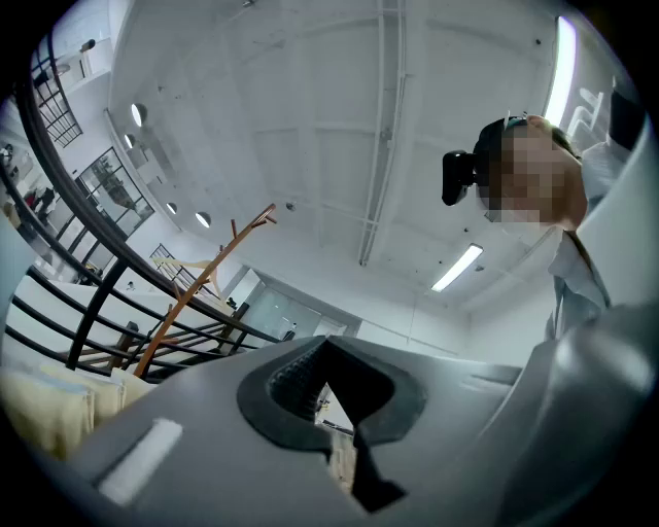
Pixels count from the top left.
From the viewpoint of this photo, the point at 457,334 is 2709 millimeters away.
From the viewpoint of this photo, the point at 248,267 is 4125 millimeters away.
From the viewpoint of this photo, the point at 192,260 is 4319 millimeters away.
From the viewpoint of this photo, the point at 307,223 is 3844 millimeters away.
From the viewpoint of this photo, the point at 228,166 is 3229 millimeters away.
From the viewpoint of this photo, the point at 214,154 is 3028 millimeters away.
